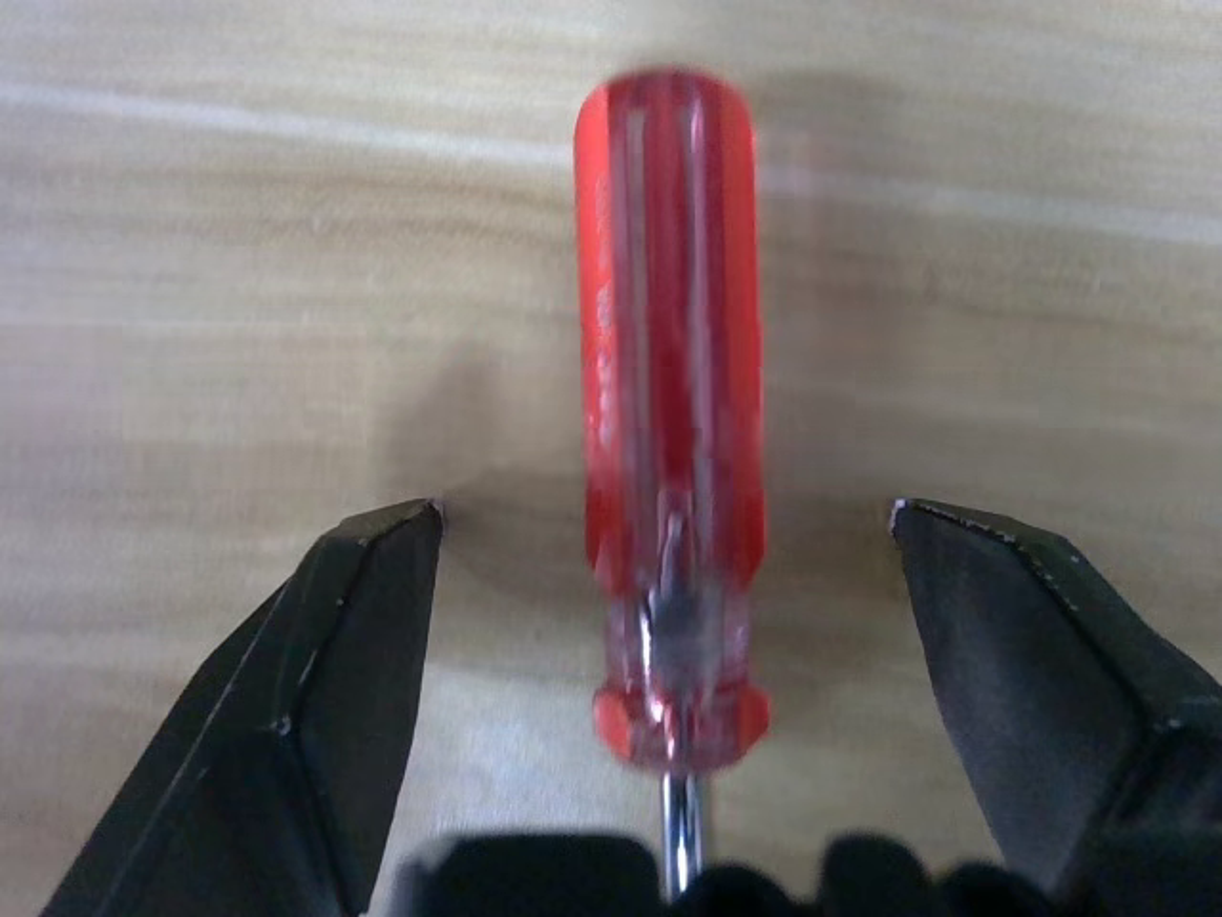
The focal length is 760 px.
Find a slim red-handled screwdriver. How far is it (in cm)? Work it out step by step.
Position in the image: (669, 440)
Edge pixels: (587, 485), (763, 480)
Size in the image = sqrt((763 - 587)^2 + (485 - 480)^2) = 176 px
True size ≈ 2.3 cm
Depth = focal length * true size / size in the image = 760 * 2.3 / 176 = 9.9 cm
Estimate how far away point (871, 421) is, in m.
0.112
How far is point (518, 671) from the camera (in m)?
0.110
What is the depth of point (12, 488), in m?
0.115
